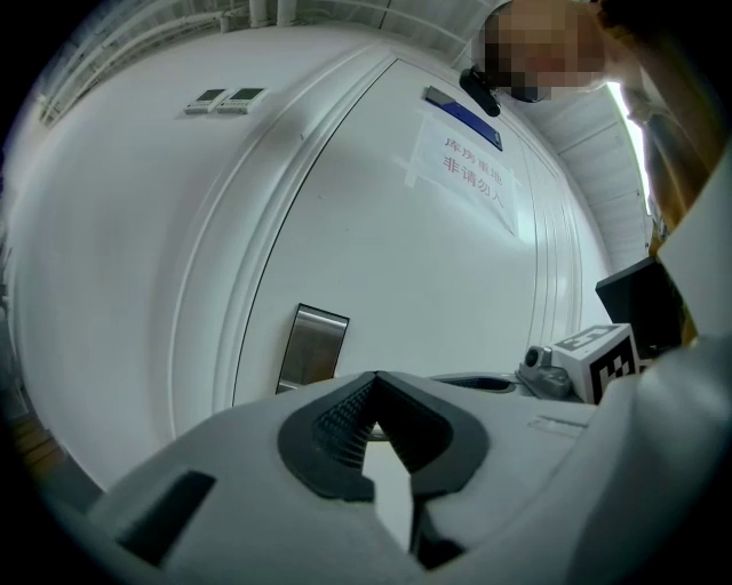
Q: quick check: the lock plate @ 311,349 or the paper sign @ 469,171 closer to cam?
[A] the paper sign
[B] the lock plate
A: B
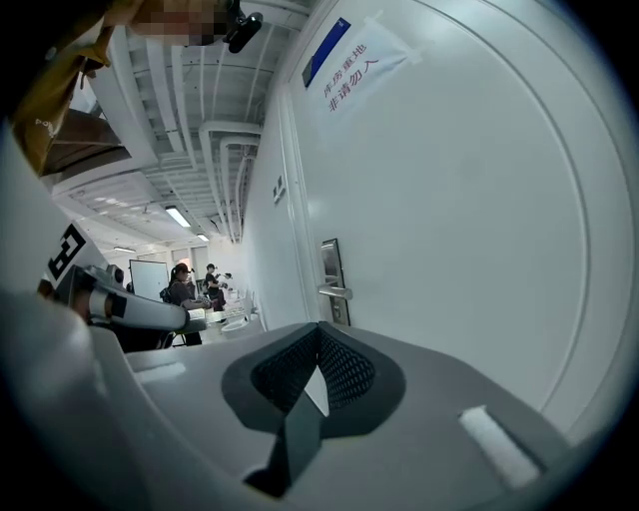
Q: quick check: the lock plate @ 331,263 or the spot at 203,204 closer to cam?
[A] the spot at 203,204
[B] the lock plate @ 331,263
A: B
